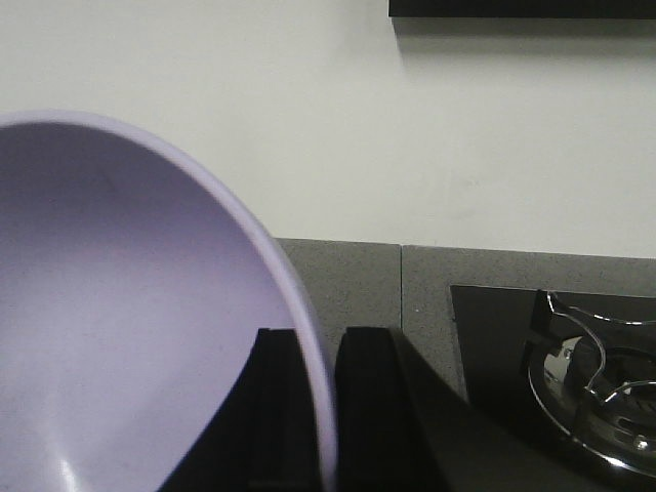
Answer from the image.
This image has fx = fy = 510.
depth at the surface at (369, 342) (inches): 4.2
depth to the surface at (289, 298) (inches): 3.8
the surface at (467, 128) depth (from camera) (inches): 25.5
